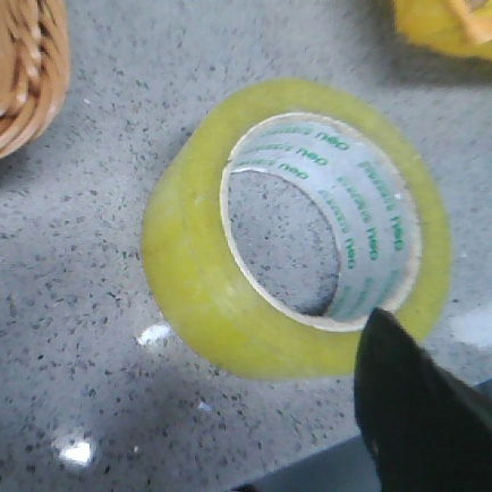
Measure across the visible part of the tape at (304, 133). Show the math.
Actual size ≈ 11.9 cm
Opposite edges: (156, 299), (425, 168)
Apparent size = sqrt((425 - 156)^2 + (299 - 168)^2) = 299 px
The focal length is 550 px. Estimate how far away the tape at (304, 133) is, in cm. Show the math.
Depth = focal length * actual size / apparent size = 550 * 11.9 / 299 = 21.9 cm
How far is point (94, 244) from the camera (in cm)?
21.7
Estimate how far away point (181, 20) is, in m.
0.26
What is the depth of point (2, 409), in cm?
19.0
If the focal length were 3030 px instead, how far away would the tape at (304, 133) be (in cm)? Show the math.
Depth = focal length * actual size / apparent size = 3030 * 11.9 / 299 = 120.6 cm
